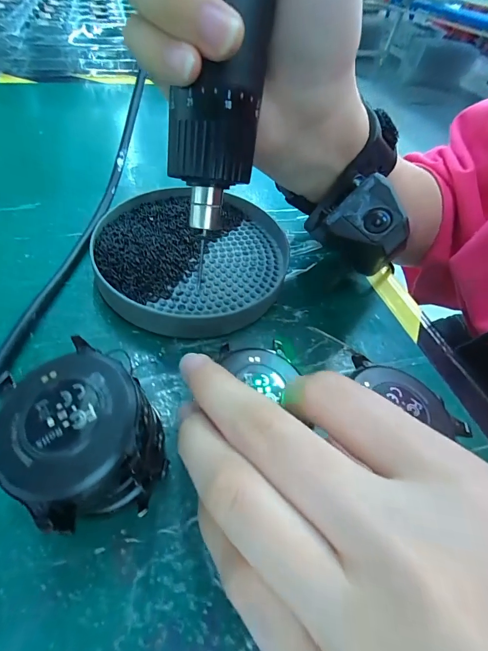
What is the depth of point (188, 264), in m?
0.196
